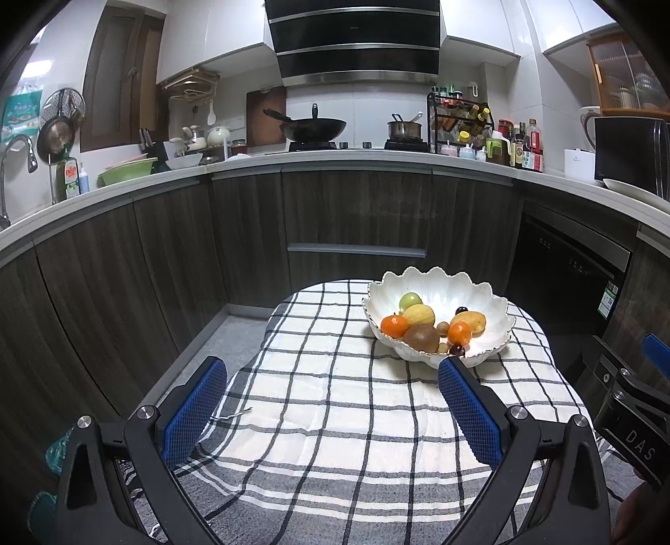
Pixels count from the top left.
The spot at pixel 293,333 lies at roughly 0.472m from the camera.
From the viewpoint of this photo, the spot at pixel 130,332 is 0.668m away.
Looking at the spot at pixel 486,351 and the spot at pixel 363,236, the camera sits closer to the spot at pixel 486,351.
Of the spot at pixel 486,124 and the spot at pixel 338,102, the one nearer the lens is the spot at pixel 486,124.
